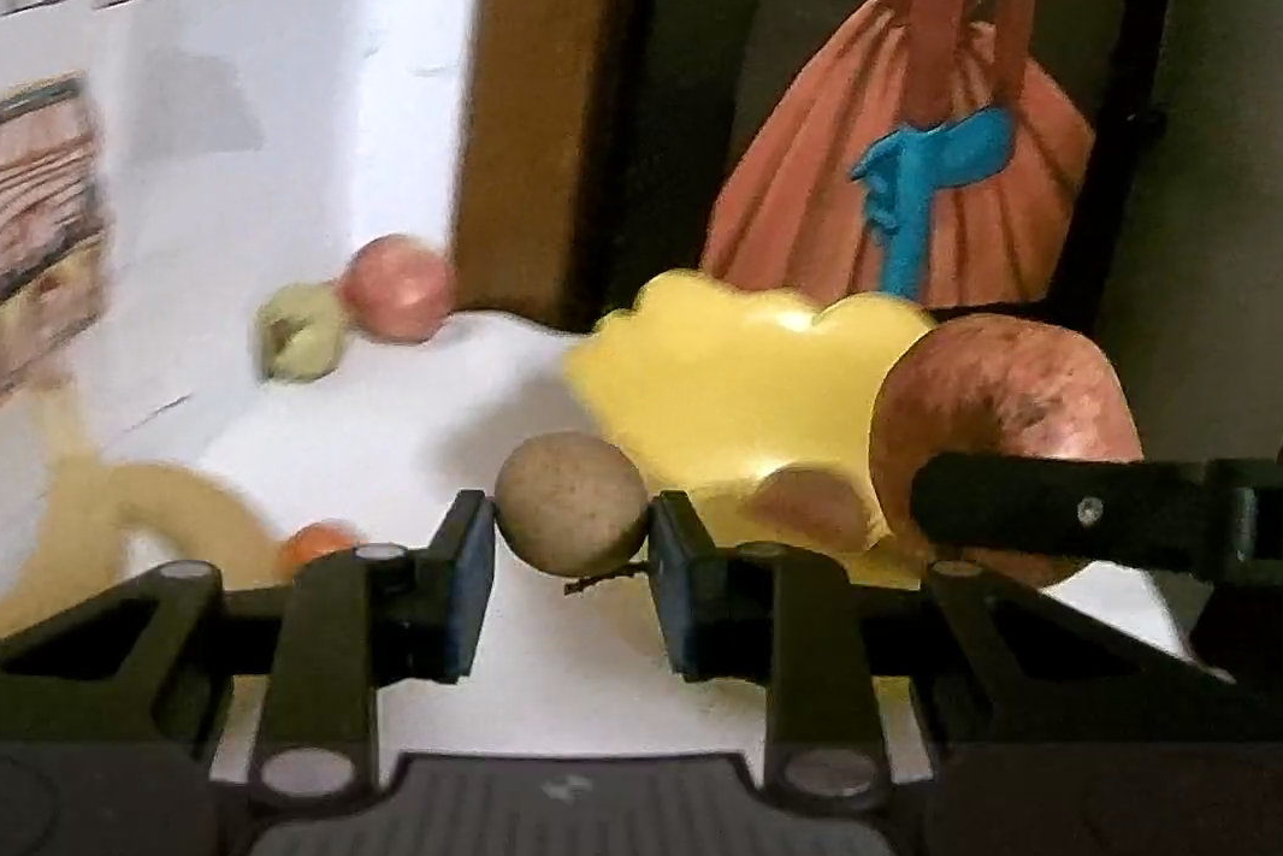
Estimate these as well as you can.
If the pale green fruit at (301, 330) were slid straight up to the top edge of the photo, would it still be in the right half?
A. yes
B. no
B

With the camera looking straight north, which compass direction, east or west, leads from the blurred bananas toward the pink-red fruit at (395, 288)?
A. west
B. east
B

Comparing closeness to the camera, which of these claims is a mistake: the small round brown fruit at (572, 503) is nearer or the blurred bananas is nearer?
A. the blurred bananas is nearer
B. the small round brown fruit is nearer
A

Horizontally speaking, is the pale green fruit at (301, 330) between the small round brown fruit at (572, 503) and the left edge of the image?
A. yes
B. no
A

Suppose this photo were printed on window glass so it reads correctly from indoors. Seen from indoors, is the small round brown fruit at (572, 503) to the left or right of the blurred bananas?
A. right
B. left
A

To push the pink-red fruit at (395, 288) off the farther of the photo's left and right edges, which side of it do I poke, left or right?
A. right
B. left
B

